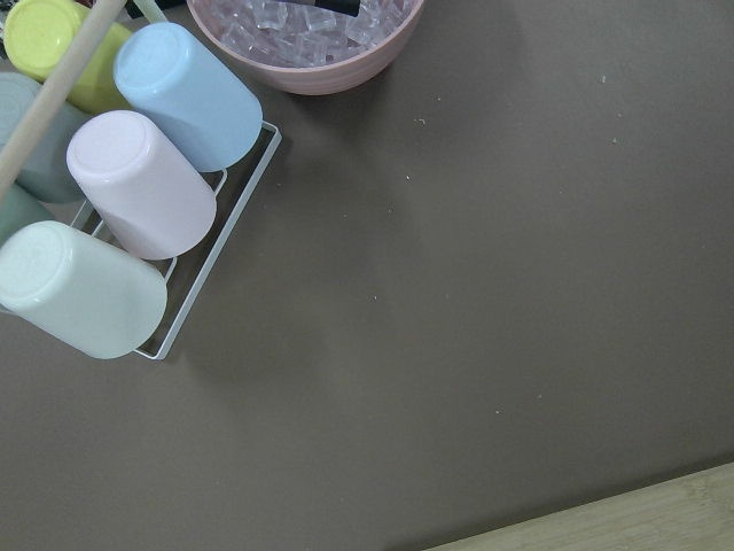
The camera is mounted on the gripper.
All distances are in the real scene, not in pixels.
- How much distance lies between pixel (352, 223) and pixel (31, 142), point to point?
- 23.9 centimetres.
- How much distance lies between pixel (556, 305) and pixel (707, 495), point to point?
- 16.9 centimetres.
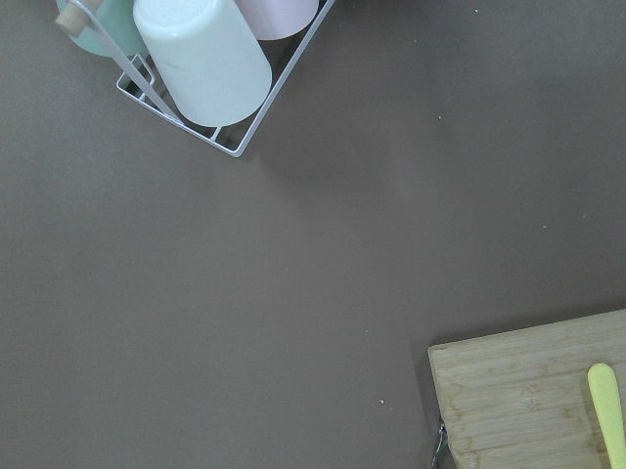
- How much distance lies between pixel (223, 141) and pixel (452, 224), point to point?
- 21.8 centimetres.
- How much distance lies between pixel (524, 366) and pixel (338, 148), point to point?
- 24.1 centimetres.
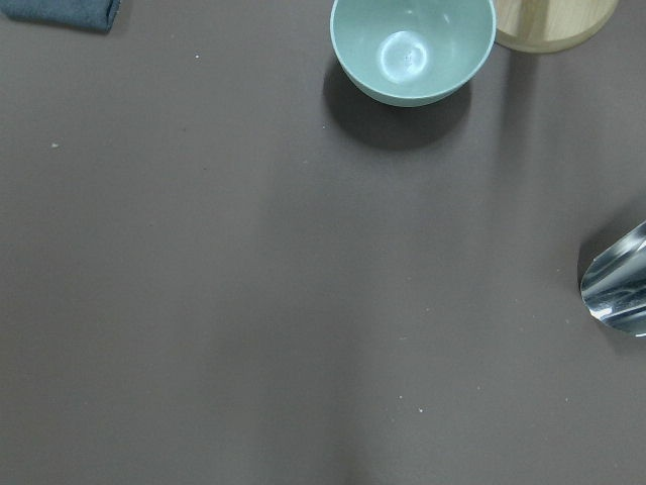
- How much distance lies between pixel (73, 25) and pixel (259, 253), point to point?
- 30.1 centimetres.
- How much distance lies between pixel (34, 420) and pixel (465, 279), point to point?
- 39.3 centimetres.
